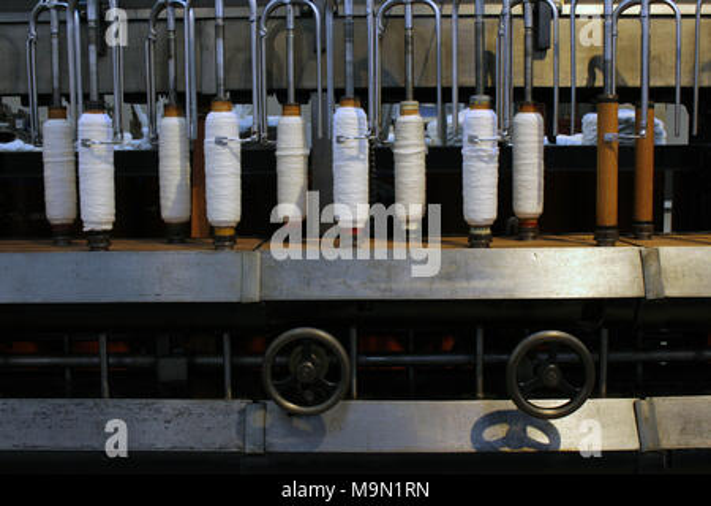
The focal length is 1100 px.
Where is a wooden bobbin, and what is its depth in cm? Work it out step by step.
Position in the image: (607, 173)
Opposite edges: (605, 245), (607, 97)
Size in pixels = sqrt((607 - 605)**2 + (245 - 97)**2) = 148 px
Actual size ~ 27.5 cm
Distance = focal length * actual size / size in pixels = 1100 * 27.5 / 148 = 204.4 cm
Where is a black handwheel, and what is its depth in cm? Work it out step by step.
Position in the image: (547, 373)
Opposite edges: (506, 377), (594, 370)
Size in pixels = sqrt((594 - 506)**2 + (377 - 370)**2) = 88 px
Actual size ~ 15.8 cm
Distance = focal length * actual size / size in pixels = 1100 * 15.8 / 88 = 197.5 cm
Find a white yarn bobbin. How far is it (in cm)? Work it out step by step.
Position in the image: (351, 165)
Opposite edges: (349, 100), (351, 228)
Size in pixels = sqrt((351 - 349)**2 + (228 - 100)**2) = 128 px
Actual size ~ 23.5 cm
Distance = focal length * actual size / size in pixels = 1100 * 23.5 / 128 = 202.0 cm
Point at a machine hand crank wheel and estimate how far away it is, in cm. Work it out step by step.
Position in the image: (305, 370)
Opposite edges: (264, 364), (349, 380)
Size in pixels = sqrt((349 - 264)**2 + (380 - 364)**2) = 86 px
Actual size ~ 15.6 cm
Distance = focal length * actual size / size in pixels = 1100 * 15.6 / 86 = 199.5 cm
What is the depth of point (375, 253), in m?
1.965
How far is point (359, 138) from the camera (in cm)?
200.3
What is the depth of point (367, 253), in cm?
196.6
